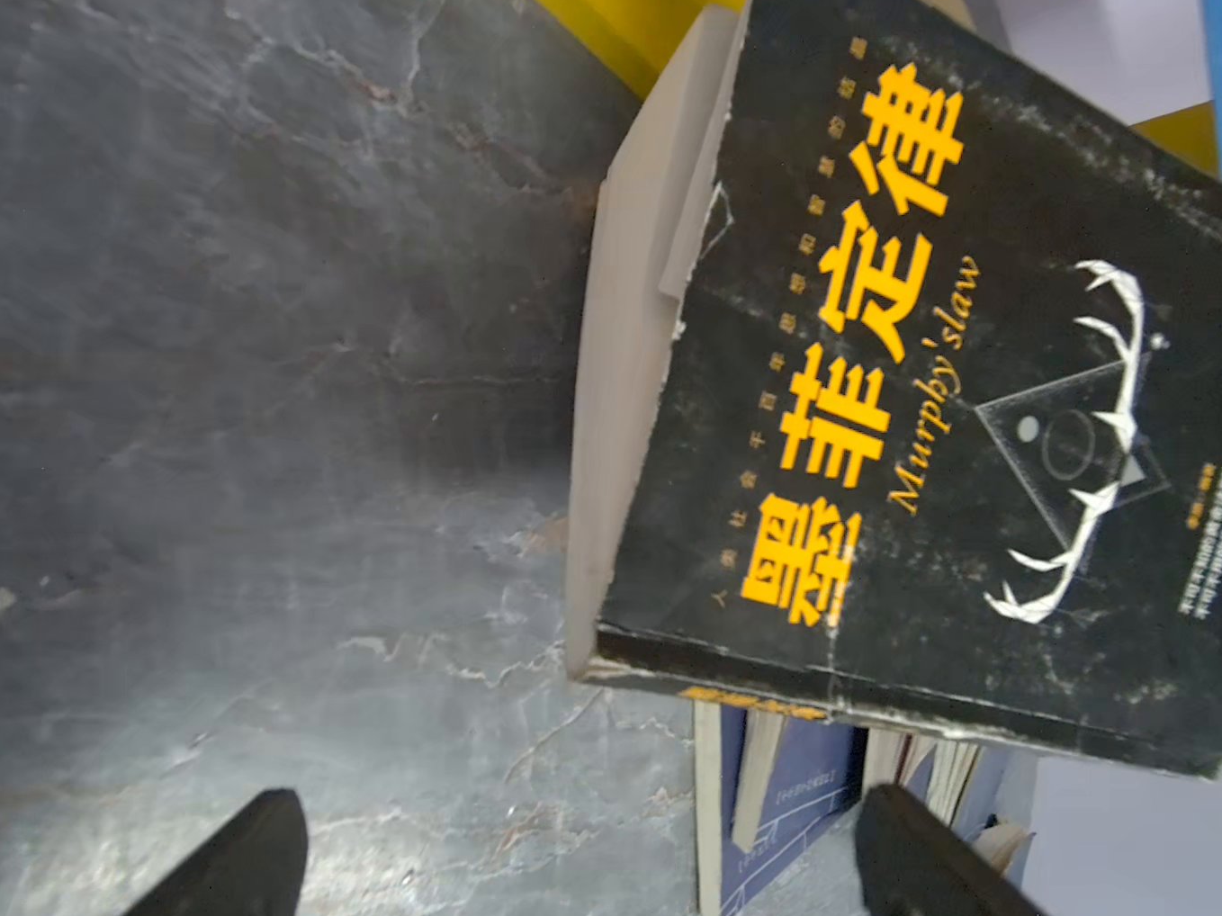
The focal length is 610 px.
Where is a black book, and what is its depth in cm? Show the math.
Pixel: (1001, 373)
Endpoints: (843, 718), (1046, 79)
Size in the image = sqrt((1046 - 843)**2 + (718 - 79)**2) = 670 px
Real size ~ 14.4 cm
Distance from the camera = focal length * real size / size in the image = 610 * 14.4 / 670 = 13.1 cm
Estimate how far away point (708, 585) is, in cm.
12.3
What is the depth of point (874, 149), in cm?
12.9
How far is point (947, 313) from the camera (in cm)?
13.8
